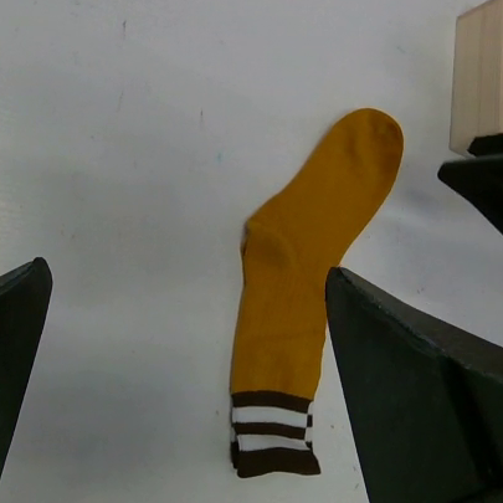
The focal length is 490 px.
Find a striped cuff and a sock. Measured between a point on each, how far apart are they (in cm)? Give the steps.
Striped cuff: pixel (272, 422), depth ≈ 36.8 cm
Sock: pixel (299, 234), depth ≈ 39.9 cm
Offset in the image plane ≈ 14.5 cm
Depth offset = 39.9 - 36.8 = 3.1 cm
Distance = sqrt(offset in the image plane^2 + depth offset^2) = sqrt(14.5^2 + 3.1^2) = 14.8 cm
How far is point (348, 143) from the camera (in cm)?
43.2
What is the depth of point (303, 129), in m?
0.418
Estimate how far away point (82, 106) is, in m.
0.334
